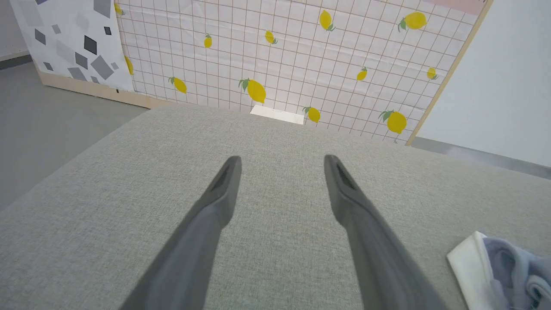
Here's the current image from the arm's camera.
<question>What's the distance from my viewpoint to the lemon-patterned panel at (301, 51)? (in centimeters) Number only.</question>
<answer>76.3</answer>
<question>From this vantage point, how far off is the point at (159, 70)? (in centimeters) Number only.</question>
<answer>89.3</answer>
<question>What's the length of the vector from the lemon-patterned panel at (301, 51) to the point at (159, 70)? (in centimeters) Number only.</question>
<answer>61.4</answer>
